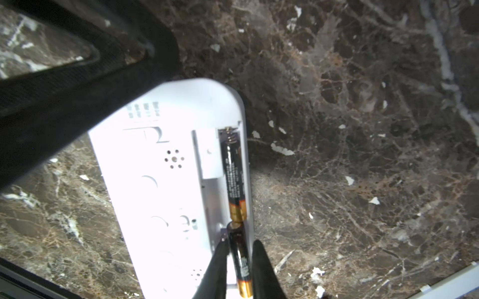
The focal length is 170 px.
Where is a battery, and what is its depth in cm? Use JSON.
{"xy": [235, 170], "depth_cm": 8.5}
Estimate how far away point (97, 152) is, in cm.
8.3
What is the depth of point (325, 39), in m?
0.105
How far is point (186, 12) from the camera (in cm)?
10.5
